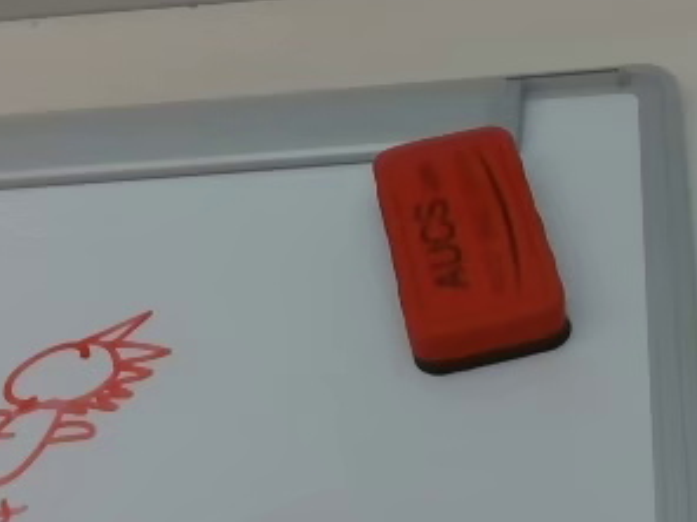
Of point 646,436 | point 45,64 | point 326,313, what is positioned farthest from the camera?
point 45,64

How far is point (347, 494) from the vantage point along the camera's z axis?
472 millimetres

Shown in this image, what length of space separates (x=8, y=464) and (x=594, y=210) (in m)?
0.232

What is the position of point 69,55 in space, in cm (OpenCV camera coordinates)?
(-12.8, -9.5, 69.2)

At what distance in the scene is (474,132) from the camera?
56.2cm

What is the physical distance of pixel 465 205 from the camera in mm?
533

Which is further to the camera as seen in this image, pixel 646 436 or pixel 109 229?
pixel 109 229

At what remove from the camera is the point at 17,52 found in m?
0.701

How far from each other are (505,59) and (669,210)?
0.128 m

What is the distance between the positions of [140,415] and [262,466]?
54 mm

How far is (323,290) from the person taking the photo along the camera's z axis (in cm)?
54.3

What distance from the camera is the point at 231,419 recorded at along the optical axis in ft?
1.659

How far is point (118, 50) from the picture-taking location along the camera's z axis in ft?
2.257

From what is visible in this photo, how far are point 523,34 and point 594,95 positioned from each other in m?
0.063

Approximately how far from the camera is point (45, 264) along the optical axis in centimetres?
58.1

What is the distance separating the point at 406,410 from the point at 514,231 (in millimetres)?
78

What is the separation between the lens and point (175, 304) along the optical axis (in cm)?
55.2

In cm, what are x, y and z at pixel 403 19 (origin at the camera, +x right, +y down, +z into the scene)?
(2.6, -11.1, 66.7)

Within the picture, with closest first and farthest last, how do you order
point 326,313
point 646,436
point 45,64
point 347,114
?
point 646,436 < point 326,313 < point 347,114 < point 45,64

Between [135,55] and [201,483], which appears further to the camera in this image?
[135,55]

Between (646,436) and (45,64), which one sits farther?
(45,64)

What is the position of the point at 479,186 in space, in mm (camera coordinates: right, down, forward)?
(49, -28, 538)

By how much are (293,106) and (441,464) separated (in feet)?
0.675
